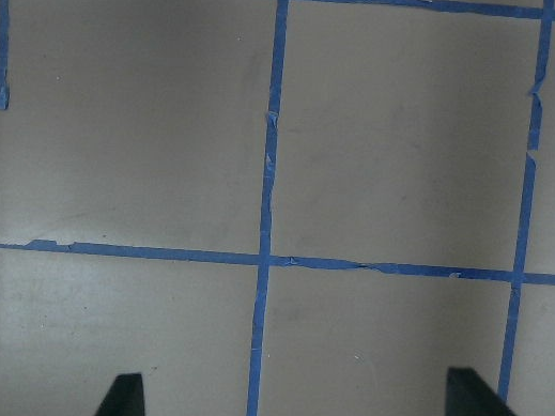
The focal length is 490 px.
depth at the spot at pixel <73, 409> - 0.459 m
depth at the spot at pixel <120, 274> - 0.448 m
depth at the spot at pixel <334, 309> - 0.462 m
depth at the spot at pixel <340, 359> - 0.468 m
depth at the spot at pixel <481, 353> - 0.475 m
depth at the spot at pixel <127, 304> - 0.452 m
